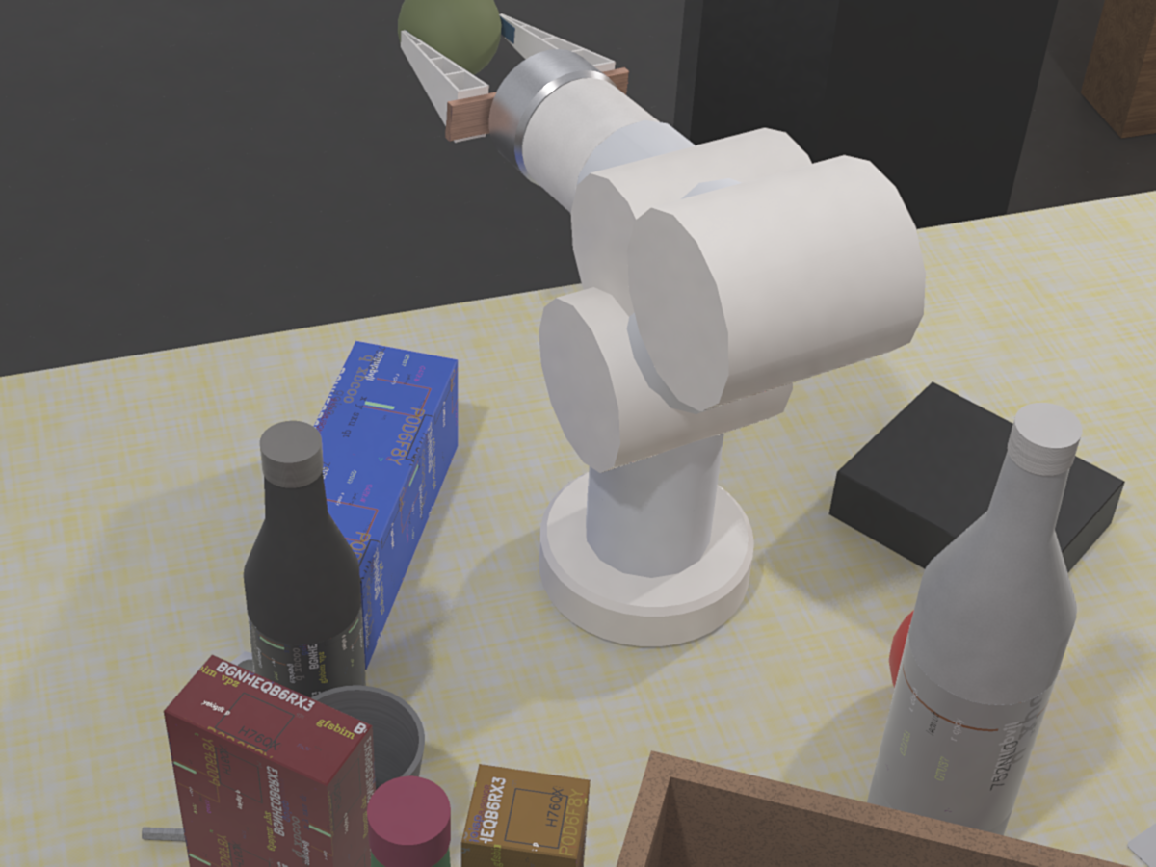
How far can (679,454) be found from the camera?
1.064 m

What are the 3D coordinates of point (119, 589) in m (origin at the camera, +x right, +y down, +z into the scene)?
(-0.279, 0.095, 1.153)

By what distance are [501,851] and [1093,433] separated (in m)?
0.643

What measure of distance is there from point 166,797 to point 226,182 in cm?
176.8

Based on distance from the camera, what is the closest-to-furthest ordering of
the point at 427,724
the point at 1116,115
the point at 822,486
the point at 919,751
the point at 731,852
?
the point at 731,852, the point at 919,751, the point at 427,724, the point at 822,486, the point at 1116,115

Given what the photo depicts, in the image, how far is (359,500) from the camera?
1.109 meters

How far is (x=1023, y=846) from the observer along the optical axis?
839mm

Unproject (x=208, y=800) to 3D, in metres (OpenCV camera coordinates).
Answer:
(-0.177, 0.175, 0.905)

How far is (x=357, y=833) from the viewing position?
90.3 cm

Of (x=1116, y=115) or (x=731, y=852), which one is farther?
(x=1116, y=115)

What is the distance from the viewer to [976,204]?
6.893 ft

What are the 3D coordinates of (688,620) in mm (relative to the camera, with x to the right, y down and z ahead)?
(65, 111, 1123)

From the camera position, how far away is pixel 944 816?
38.87 inches

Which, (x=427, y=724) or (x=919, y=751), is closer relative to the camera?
(x=919, y=751)

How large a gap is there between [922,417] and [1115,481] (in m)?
0.128

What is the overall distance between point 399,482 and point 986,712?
0.378 meters

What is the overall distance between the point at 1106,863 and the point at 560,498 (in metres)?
0.446

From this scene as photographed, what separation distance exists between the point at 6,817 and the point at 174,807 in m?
0.090

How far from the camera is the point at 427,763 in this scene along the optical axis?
3.502 feet

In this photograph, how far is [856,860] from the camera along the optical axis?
863 mm

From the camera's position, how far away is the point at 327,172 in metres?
2.725

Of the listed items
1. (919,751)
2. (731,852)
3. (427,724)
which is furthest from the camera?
(427,724)
